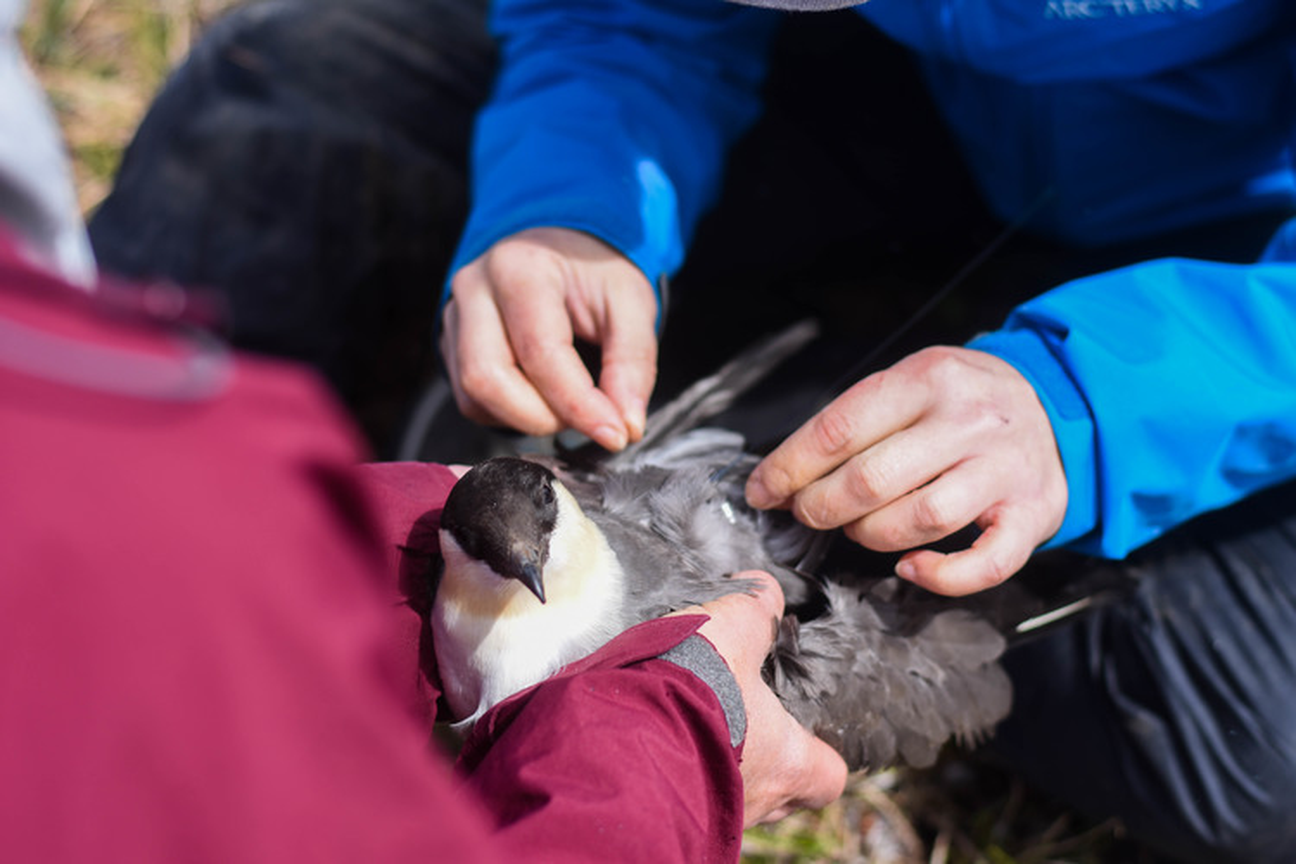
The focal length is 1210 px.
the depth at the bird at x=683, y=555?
The bird at x=683, y=555 lies at roughly 51.8 cm from the camera.
